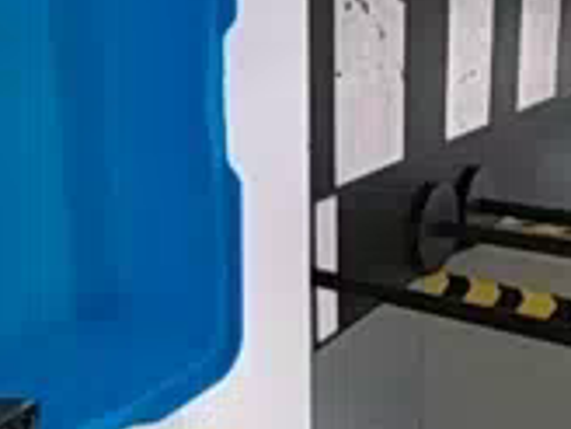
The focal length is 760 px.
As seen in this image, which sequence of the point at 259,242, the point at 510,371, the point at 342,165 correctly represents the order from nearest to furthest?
the point at 259,242, the point at 342,165, the point at 510,371

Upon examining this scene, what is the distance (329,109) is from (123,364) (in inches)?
65.68

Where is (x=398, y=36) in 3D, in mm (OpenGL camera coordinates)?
(349, 548, -2283)

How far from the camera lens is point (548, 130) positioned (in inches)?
144.63

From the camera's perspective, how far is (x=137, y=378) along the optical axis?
413 mm

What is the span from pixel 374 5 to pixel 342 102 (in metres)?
0.313

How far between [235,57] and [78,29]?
0.136 m

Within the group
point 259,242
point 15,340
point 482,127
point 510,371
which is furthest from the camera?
point 482,127

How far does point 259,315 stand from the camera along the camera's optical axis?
59.4 cm

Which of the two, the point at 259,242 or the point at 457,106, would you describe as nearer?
the point at 259,242

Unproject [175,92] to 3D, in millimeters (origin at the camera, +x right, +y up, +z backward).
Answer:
(-60, 68, -418)

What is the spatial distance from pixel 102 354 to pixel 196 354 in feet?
0.171

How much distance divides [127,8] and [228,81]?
0.380ft

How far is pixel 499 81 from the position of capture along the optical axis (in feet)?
9.930

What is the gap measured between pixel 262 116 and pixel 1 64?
219 mm

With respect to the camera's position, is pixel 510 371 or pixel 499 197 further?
pixel 499 197

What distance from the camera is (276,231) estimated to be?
0.595 meters

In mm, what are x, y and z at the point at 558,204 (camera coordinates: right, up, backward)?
(1477, 59, -4014)

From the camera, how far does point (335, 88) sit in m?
2.051

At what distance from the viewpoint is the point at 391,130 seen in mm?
2351

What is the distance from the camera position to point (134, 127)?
43.5 cm

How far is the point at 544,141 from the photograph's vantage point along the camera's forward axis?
3.629 metres
